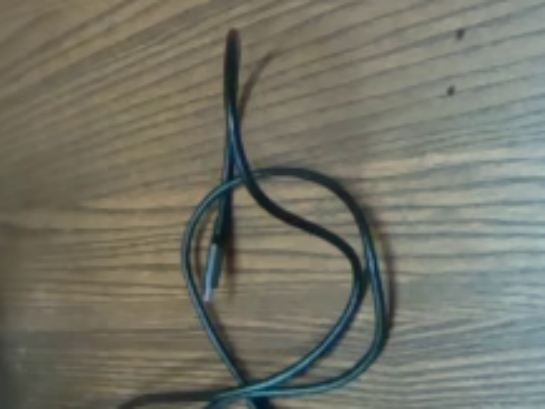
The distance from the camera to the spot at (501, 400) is 34.8 centimetres.
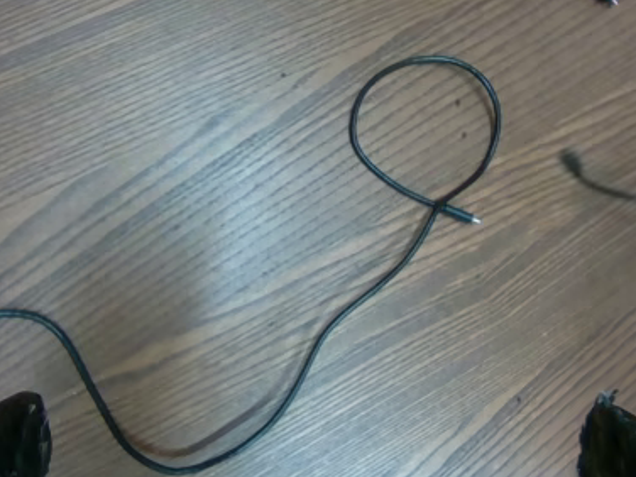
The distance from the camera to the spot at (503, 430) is 42.2 centimetres.
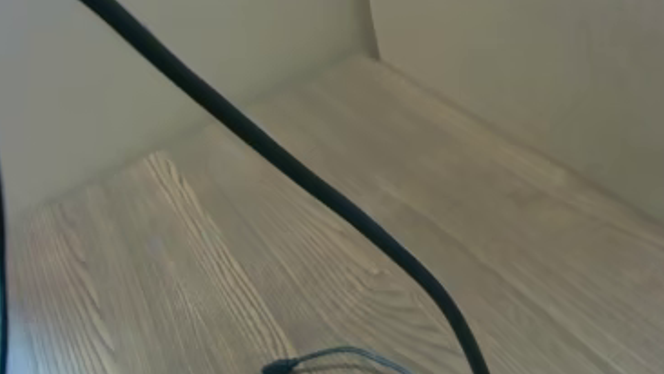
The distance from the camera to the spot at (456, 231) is 65.4 centimetres.
